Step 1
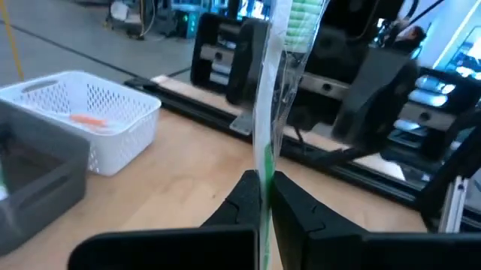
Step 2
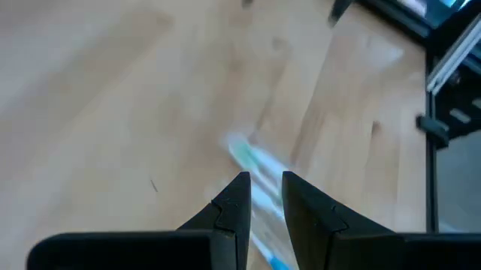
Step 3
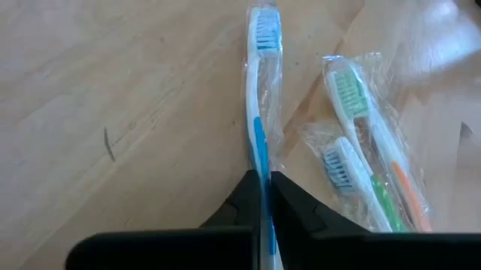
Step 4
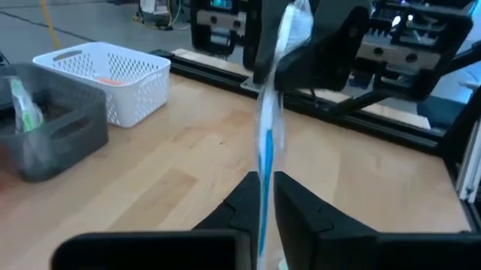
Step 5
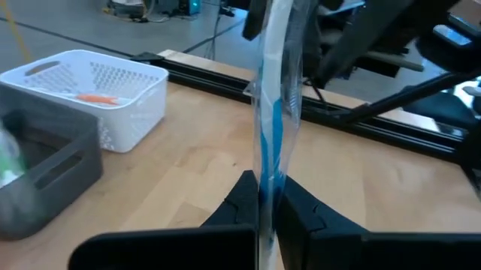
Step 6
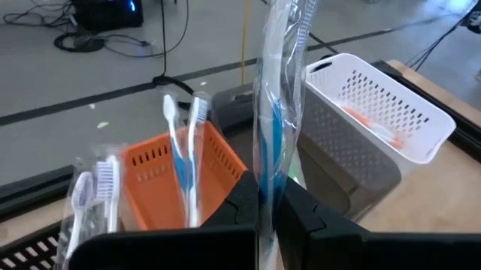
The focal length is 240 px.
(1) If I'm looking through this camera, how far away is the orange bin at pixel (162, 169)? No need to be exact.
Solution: ~0.29 m
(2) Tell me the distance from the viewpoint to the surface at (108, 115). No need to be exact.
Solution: ~1.43 m
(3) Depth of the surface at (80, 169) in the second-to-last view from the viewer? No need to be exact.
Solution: ~0.28 m
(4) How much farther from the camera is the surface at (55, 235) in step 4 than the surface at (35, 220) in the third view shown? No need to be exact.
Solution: 0.19 m
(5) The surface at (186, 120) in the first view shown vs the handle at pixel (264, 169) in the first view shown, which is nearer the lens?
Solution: the handle at pixel (264, 169) in the first view shown
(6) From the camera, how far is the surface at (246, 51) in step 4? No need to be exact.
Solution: ~0.18 m
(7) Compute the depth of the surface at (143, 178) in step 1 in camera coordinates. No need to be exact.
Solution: ~0.39 m
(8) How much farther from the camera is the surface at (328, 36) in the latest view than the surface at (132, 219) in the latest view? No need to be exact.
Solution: ~2.50 m
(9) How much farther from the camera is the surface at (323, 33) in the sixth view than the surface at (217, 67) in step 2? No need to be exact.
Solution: 2.45 m
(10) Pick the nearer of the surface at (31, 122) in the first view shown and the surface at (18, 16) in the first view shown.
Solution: the surface at (31, 122) in the first view shown
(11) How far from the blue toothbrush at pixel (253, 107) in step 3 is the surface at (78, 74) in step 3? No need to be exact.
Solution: ~0.07 m
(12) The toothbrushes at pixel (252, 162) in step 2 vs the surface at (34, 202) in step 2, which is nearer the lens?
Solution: the surface at (34, 202) in step 2
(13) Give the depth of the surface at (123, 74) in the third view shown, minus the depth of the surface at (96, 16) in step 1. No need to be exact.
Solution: -4.37 m
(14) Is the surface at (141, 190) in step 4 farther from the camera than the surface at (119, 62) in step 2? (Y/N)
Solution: Y
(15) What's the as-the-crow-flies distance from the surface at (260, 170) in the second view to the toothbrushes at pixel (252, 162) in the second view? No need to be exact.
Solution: ~0.01 m
